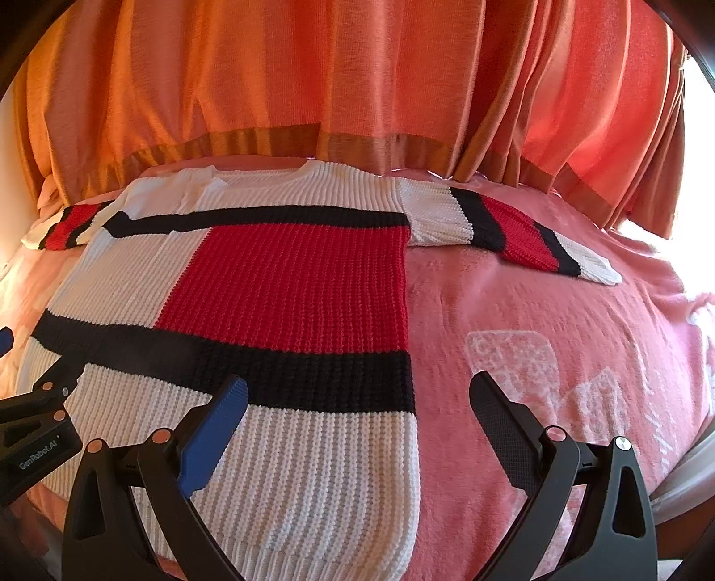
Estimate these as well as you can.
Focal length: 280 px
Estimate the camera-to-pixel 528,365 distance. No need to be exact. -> Approx. 215 millimeters.
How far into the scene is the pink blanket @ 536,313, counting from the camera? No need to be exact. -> Approx. 260 millimeters.
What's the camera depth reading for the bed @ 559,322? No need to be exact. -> Approx. 253 millimeters.
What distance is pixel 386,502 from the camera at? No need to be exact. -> Approx. 129 millimeters.
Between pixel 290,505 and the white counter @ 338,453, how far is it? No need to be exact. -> White counter not visible.
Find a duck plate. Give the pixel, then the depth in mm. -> Not in view.
